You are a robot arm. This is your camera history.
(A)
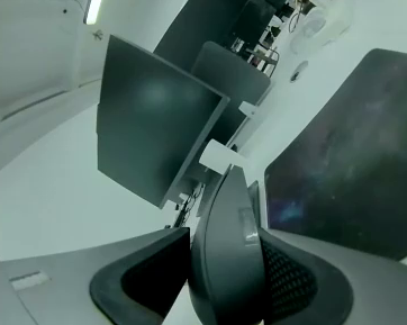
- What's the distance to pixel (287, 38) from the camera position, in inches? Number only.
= 22.5
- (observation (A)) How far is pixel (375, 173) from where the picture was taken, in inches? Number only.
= 3.8
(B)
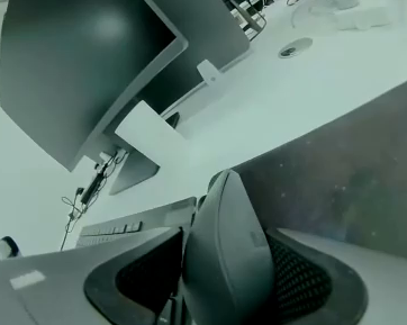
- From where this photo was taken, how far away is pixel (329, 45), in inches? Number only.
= 6.8
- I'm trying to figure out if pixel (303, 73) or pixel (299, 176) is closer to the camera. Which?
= pixel (299, 176)
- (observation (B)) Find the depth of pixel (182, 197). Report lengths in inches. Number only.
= 8.1
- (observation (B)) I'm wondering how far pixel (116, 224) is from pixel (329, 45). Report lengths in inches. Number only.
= 16.7
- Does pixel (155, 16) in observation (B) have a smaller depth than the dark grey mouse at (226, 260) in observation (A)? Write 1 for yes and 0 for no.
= 0
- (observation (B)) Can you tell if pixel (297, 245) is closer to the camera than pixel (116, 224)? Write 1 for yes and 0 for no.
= 1
